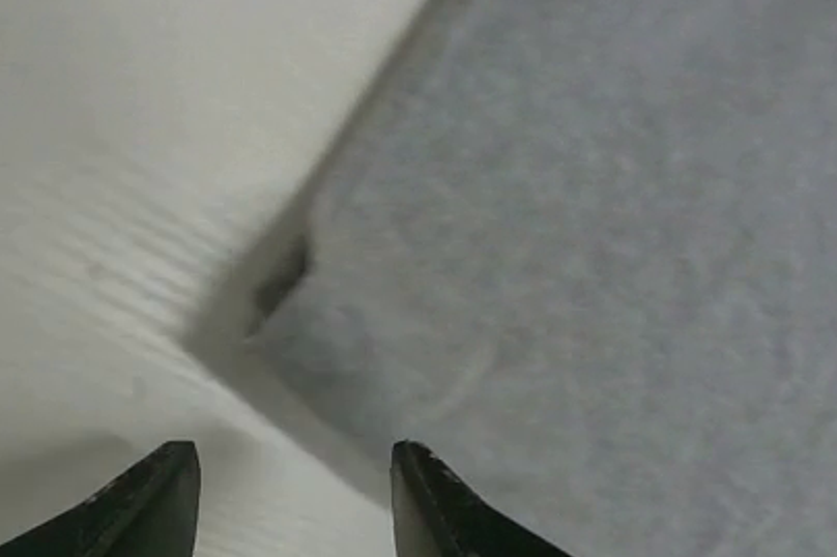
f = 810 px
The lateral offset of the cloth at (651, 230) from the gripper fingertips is 4.1 inches to the right.
